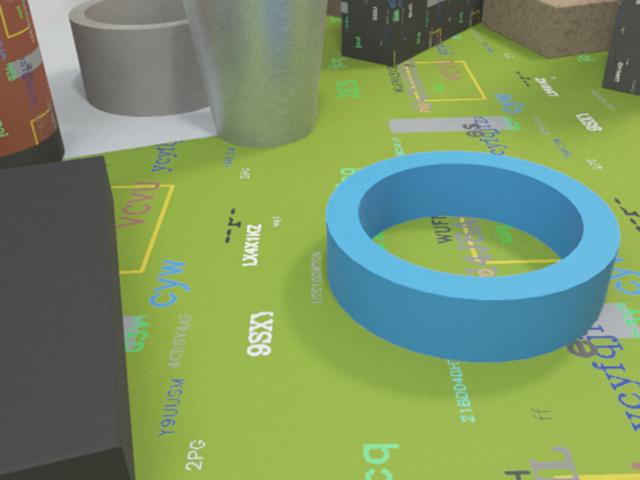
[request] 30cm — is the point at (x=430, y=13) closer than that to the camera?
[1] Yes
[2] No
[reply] [2]
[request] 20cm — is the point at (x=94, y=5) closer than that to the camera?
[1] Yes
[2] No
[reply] [2]
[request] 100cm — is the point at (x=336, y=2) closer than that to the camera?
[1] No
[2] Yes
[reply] [2]
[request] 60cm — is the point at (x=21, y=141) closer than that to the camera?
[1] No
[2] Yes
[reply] [2]
